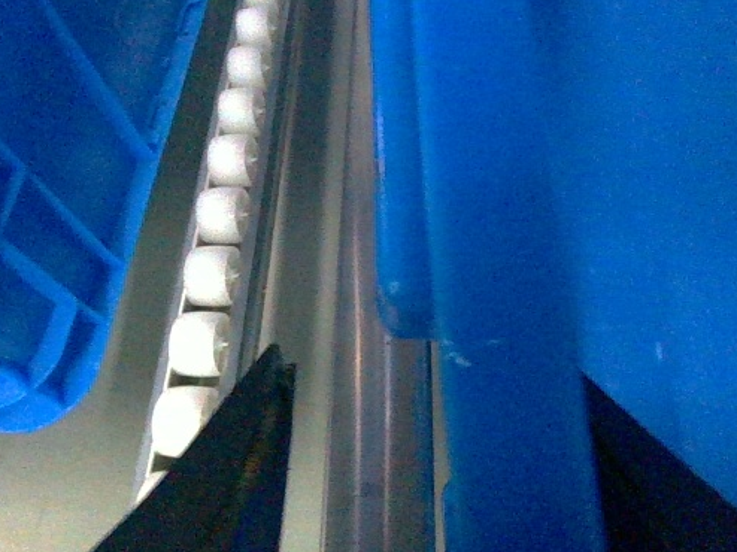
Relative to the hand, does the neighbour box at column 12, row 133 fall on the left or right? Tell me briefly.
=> From what I can see, left.
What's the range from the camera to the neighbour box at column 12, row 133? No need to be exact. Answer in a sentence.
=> The depth is 21 centimetres.
